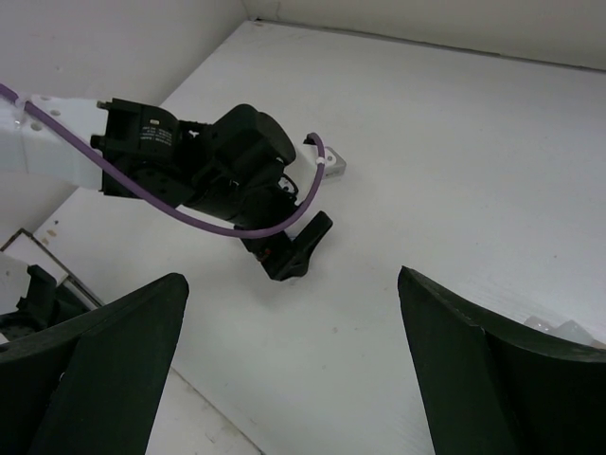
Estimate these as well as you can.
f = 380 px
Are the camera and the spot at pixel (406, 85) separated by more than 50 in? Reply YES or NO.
NO.
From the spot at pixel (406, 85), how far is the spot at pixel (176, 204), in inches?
19.0 in.
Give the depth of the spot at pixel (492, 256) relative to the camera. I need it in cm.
46.2 cm.
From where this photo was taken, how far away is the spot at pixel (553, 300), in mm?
418 mm.
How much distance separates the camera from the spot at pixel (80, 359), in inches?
3.1 in.
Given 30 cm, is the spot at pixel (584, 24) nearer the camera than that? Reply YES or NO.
NO.
